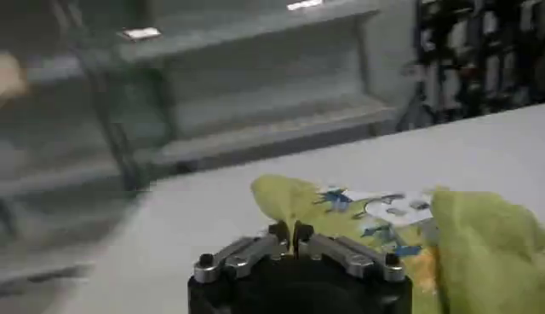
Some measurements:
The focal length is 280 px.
does the camera sit more than 75 centimeters from the spot at (498, 49)
Yes or no? -> yes
What's the range from the camera to the spot at (488, 62)? -> 108.8 centimeters
What depth would a depth sensor at the camera report for the spot at (491, 80)? -> 112.6 centimeters
What's the depth to the spot at (341, 25)? -> 123.6 centimeters
Which one is more distant from the lens: the spot at (506, 49) or the spot at (440, 144)? -> the spot at (506, 49)
How far do you reckon the spot at (40, 222) is from the spot at (341, 25)? -> 169.8 centimeters
Give me the range from the camera to the spot at (40, 222). -> 135.6 centimeters
How far is the spot at (440, 144) away from the spot at (488, 62)? -> 88.3 centimeters
